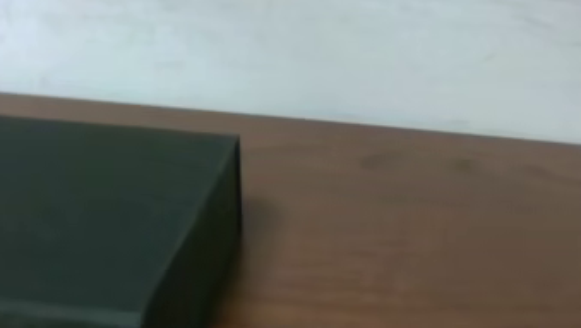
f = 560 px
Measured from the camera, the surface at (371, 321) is thirty-four centimetres away.
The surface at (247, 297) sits thirty-six centimetres from the camera.
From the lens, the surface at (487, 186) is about fifty centimetres away.
